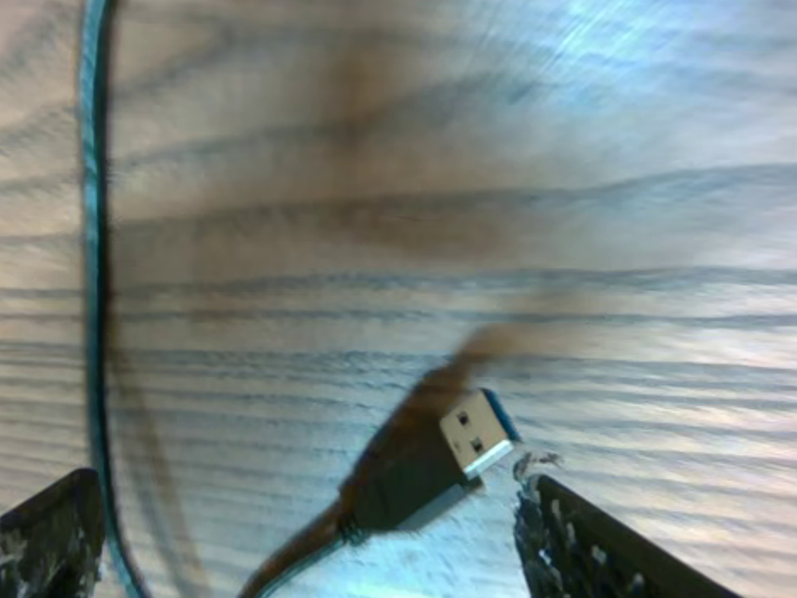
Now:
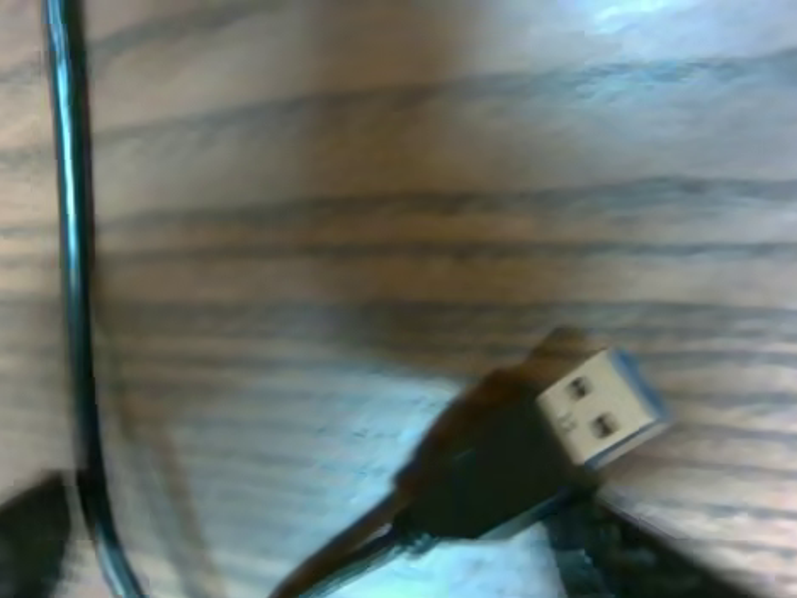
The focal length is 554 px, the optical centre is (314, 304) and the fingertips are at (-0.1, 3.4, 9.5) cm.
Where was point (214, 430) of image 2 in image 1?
[201, 449]
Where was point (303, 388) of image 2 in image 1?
[272, 416]
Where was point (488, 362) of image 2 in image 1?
[409, 397]
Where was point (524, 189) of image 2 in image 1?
[431, 274]
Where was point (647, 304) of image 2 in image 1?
[521, 356]
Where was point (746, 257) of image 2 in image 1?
[586, 324]
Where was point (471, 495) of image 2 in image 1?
[392, 498]
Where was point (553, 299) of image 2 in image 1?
[455, 352]
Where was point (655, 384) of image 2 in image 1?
[530, 414]
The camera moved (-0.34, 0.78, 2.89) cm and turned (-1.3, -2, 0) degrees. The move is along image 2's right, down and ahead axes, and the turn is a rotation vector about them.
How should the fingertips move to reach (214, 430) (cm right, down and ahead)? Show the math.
Match in image 1: (201, 449)
Lens distortion: small
Without the rotation = (201, 449) rotated by (1.3, 2, 0) degrees = (222, 435)
Disparity in x = 222 - 214 = 8 px, too small to triangulate
Estimated depth ≈ 10.2 cm
Right of the camera = (x - centre x) · depth / focal length = (214 - 314) · 10.2 / 554 = -1.8 cm
Down from the camera = (y - centre y) · depth / focal length = (430 - 304) · 10.2 / 554 = 2.3 cm
Offset = (right, down, depth) - fingertips = (-1.8, 2.3, 10.2) - (-0.1, 3.4, 9.5) = (-1.7, -1.1, 0.7) cm
Is that point where the fingertips would close? maybe
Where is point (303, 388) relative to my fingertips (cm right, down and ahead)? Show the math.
Match in image 1: (272, 416)
Lens distortion: small
Without the rotation = (272, 416) rotated by (1.3, 2, 0) degrees = (292, 403)
Disparity in y = 403 - 388 = 15 px
Pixels from centre = 403 - 304 = 99 px
Depth = (focal length · move down - pixels from centre · move ahead) / disparity = (554 · 0.78 - 99 · 2.89) / 15 = (432.12 - 286.11) / 15 = 146.01 / 15 = 9.7 cm
Right of the camera = (x - centre x) · depth / focal length = (303 - 314) · 9.7 / 554 = -0.2 cm
Down from the camera = (y - centre y) · depth / focal length = (388 - 304) · 9.7 / 554 = 1.5 cm
Offset = (right, down, depth) - fingertips = (-0.2, 1.5, 9.7) - (-0.1, 3.4, 9.5) = (-0.1, -1.9, 0.2) cm
Is that point where the fingertips would close? maybe
